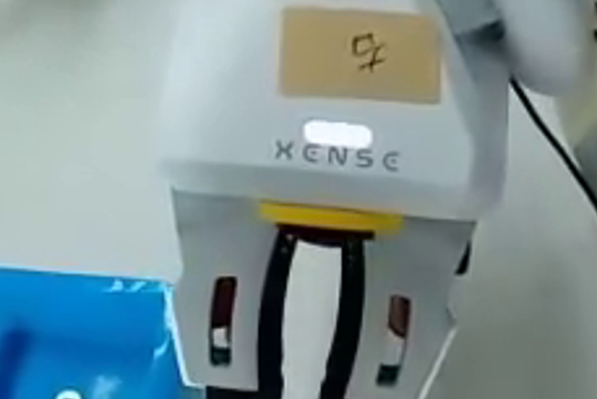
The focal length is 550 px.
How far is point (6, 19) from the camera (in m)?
0.543
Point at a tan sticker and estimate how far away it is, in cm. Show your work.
Position in the image: (363, 56)
Opposite edges: (283, 50), (439, 59)
Span in the image = √((439 - 283)² + (59 - 50)²) = 156 px
Physical span ≈ 2.5 cm
Depth = focal length × physical span / span in the image = 550 × 2.5 / 156 = 8.8 cm
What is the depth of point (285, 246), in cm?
15.6
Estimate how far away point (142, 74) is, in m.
0.449
